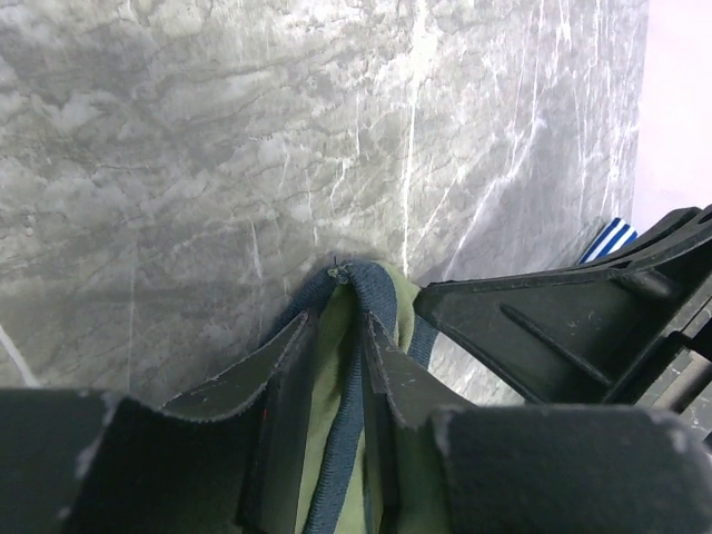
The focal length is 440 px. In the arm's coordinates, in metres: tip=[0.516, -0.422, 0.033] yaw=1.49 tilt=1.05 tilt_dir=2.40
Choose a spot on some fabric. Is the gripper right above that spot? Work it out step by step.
Fabric: pixel (345, 292)
Going straight down, the gripper lands at: (320, 317)
Offset right in the image ~ 0.010 m
Offset up in the image ~ 0.008 m
Image right, in the arm's axes = (cos(yaw), sin(yaw)) = (cos(1.49), sin(1.49)) = (0.081, 0.997)
Image up, in the arm's axes = (-sin(yaw), cos(yaw)) = (-0.997, 0.081)
Move = offset right * image right + offset up * image up = 0.010 * (0.081, 0.997) + 0.008 * (-0.997, 0.081) = (-0.007, 0.011) m
New position = tip + move = (0.516, -0.422) + (-0.007, 0.011) = (0.509, -0.411) m
Distance to move = sqrt((-0.007)**2 + 0.011**2) = 0.013 m
Lined up (within 0.02 m)? 0.013 < 0.02, so yes
